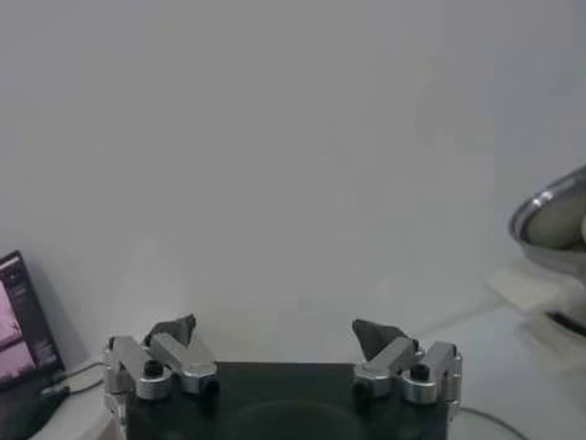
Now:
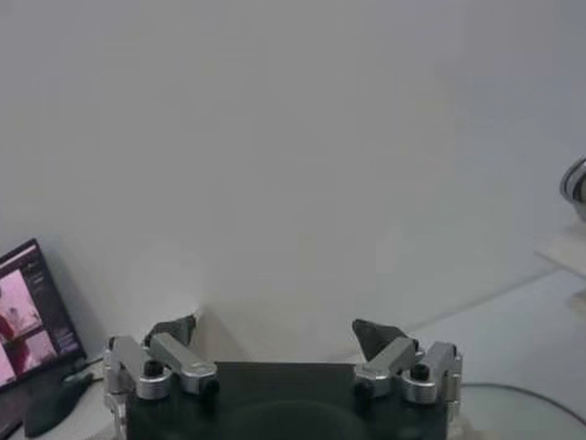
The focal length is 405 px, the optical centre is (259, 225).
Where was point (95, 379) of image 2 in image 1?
[71, 391]
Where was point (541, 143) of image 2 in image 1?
[505, 176]
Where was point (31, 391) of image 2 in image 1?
[7, 402]
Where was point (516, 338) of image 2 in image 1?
[477, 362]
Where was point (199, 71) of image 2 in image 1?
[185, 96]
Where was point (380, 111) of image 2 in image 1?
[356, 140]
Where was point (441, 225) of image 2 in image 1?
[412, 250]
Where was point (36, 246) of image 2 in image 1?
[19, 258]
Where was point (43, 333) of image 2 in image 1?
[22, 344]
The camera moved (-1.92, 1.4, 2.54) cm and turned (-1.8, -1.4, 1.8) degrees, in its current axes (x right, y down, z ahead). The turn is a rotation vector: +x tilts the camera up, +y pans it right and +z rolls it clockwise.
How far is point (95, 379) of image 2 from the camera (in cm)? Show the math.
Same point in image 1: (71, 391)
Lens distortion: small
Without the rotation = (71, 391) rotated by (1.8, 1.4, -1.8) degrees = (90, 380)
Parallax in x = 90 - 95 = -5 px, too small to triangulate
Estimated depth ≈ 62.5 cm
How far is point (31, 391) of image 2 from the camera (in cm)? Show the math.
Same point in image 1: (7, 402)
Lens distortion: small
Without the rotation = (7, 402) rotated by (1.8, 1.4, -1.8) degrees = (29, 392)
Parallax in x = 29 - 31 = -2 px, too small to triangulate
Estimated depth ≈ 76.5 cm
